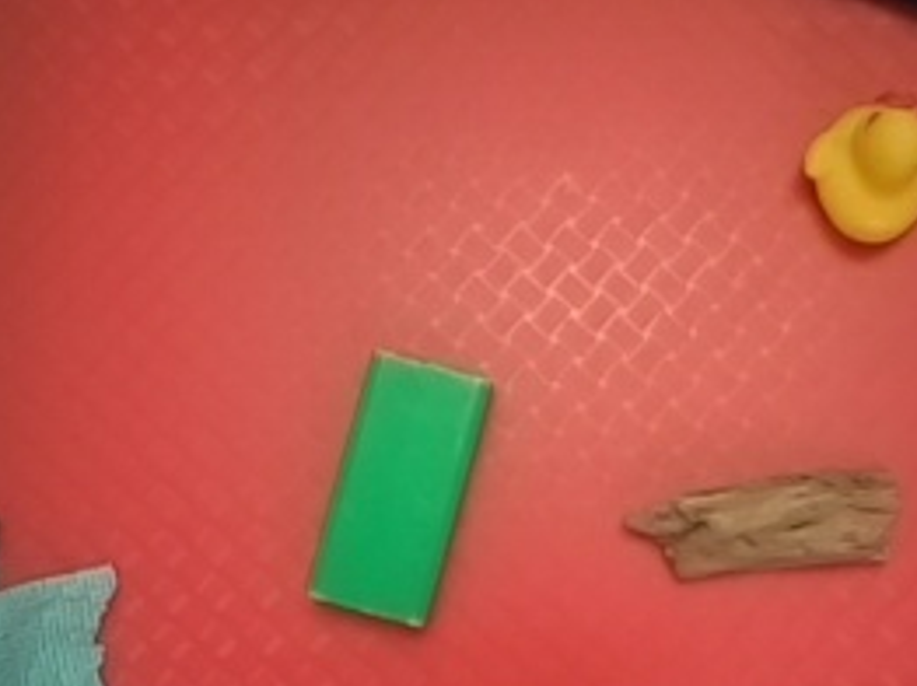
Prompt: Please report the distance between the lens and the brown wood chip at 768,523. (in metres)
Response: 0.265 metres

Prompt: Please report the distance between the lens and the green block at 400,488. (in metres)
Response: 0.263 metres

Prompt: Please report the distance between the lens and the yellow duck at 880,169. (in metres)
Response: 0.262 metres

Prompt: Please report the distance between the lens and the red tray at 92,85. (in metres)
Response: 0.278 metres

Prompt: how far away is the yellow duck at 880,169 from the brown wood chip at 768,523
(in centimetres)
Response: 8.5 centimetres

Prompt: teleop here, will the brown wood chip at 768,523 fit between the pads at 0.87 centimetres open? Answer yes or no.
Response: no

